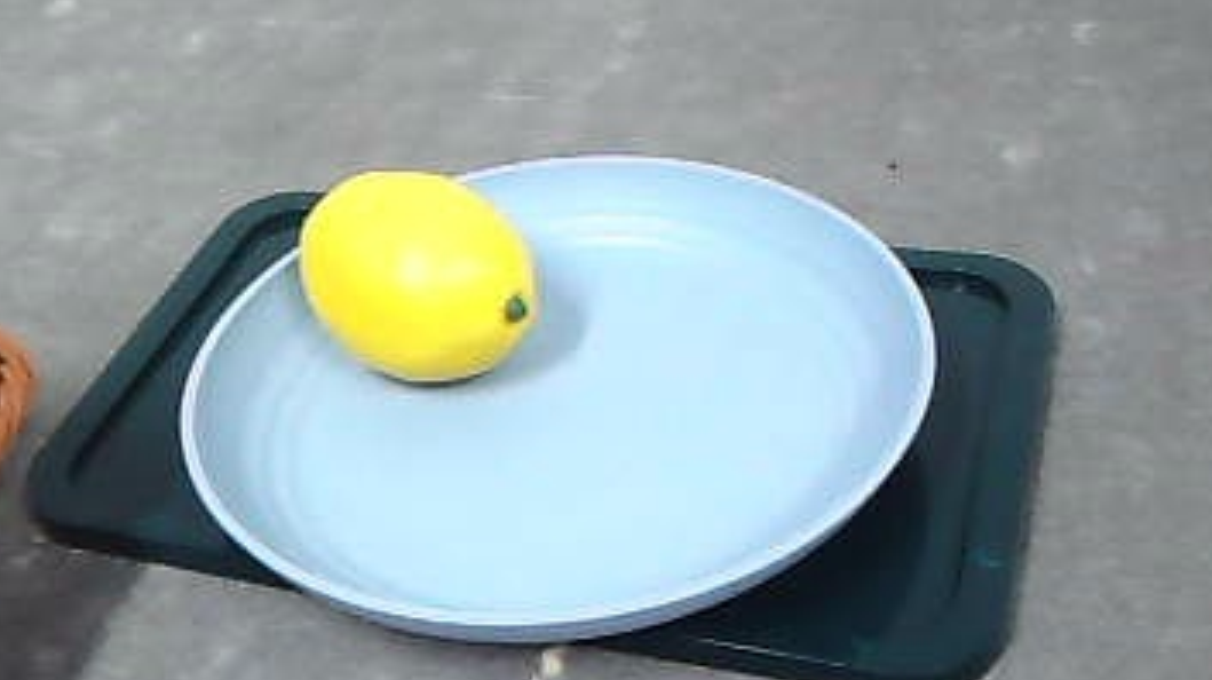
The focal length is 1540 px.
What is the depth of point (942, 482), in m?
0.393
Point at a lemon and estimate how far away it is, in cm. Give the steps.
Pixel: (413, 262)
Edge pixels: (334, 192), (502, 359)
Size in pixels = sqrt((502 - 334)^2 + (359 - 192)^2) = 237 px
Real size: about 6.5 cm
Depth = focal length * real size / size in pixels = 1540 * 6.5 / 237 = 42.2 cm
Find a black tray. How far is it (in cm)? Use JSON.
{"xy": [894, 606], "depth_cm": 36.3}
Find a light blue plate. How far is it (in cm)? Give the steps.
Pixel: (719, 379)
Edge pixels: (183, 400), (928, 400)
Size in pixels = 928 - 183 = 745 px
Real size: about 19.1 cm
Depth = focal length * real size / size in pixels = 1540 * 19.1 / 745 = 39.5 cm
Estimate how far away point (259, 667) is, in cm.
38.3
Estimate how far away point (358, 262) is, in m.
0.412
